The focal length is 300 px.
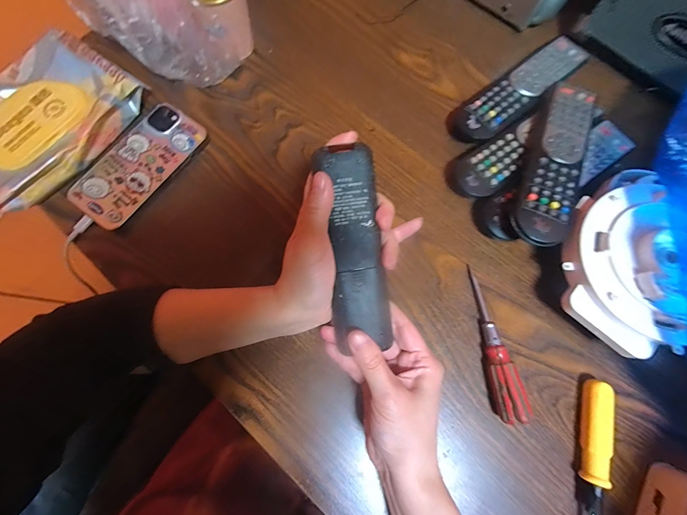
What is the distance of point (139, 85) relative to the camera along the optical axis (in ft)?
1.091

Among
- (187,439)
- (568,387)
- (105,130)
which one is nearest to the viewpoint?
(568,387)

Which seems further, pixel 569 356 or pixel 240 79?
pixel 240 79

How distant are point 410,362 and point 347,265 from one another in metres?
0.090

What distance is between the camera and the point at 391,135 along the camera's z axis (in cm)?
35.2

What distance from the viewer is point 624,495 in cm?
26.4

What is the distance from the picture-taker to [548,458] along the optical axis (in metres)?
0.267

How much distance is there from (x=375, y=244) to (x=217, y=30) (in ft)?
0.973

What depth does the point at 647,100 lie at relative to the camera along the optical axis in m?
0.363

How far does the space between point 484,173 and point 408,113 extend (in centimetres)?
11.9

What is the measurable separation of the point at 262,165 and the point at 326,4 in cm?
24.2

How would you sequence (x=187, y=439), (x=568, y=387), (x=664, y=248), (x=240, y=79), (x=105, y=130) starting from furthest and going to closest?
(x=187, y=439) → (x=240, y=79) → (x=105, y=130) → (x=568, y=387) → (x=664, y=248)

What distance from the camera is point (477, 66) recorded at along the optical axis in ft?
1.219

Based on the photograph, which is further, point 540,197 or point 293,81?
point 293,81

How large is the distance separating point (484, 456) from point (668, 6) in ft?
1.573

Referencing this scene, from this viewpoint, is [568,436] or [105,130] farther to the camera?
[105,130]

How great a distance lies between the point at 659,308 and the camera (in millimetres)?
244

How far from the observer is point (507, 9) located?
0.376 m

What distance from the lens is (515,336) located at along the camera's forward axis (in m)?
0.295

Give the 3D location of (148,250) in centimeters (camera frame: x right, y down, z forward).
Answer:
(-20.1, -0.8, 31.3)

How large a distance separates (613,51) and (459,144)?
219 mm

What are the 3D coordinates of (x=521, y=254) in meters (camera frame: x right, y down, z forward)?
(0.185, -0.003, 0.315)

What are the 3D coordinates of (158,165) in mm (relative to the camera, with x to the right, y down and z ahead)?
(-199, -99, 327)
